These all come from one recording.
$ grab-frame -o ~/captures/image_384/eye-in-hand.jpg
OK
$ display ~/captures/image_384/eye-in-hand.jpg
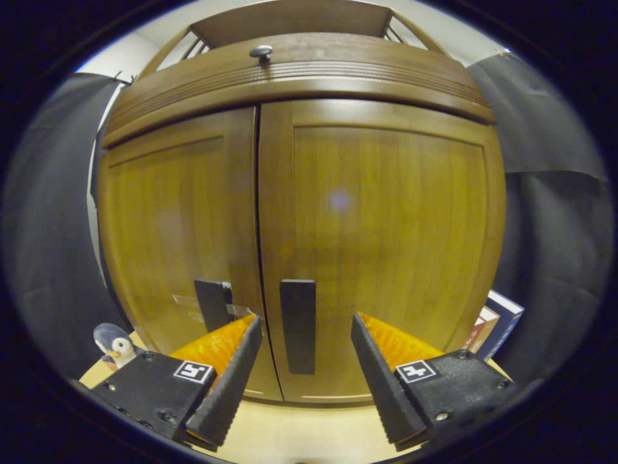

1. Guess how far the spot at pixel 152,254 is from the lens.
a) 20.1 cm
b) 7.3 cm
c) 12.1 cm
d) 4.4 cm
a
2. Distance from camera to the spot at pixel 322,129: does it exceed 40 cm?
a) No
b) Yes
a
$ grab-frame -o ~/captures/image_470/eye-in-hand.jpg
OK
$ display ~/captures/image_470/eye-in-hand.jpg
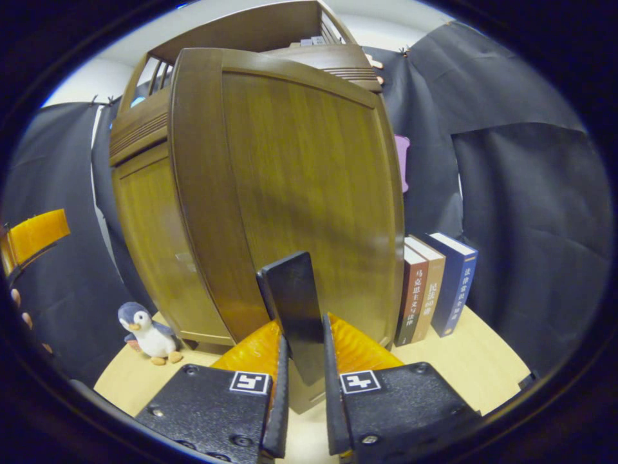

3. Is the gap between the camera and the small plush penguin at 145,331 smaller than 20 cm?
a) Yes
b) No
b
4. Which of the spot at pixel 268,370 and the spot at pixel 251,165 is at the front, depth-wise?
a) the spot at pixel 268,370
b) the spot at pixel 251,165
a
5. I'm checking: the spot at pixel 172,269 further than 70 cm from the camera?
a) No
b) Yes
a
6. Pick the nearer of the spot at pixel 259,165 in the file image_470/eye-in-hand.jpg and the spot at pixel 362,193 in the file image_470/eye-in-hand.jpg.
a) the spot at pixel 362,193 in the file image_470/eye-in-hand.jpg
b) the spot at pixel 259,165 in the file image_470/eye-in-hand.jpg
b
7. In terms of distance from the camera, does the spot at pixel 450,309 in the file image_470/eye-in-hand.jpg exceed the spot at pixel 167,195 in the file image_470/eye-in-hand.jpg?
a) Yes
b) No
a
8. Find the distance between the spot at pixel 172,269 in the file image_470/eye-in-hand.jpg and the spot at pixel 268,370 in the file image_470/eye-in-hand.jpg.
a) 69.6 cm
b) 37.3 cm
b
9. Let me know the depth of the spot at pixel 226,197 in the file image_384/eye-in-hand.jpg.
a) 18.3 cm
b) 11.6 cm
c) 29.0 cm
a
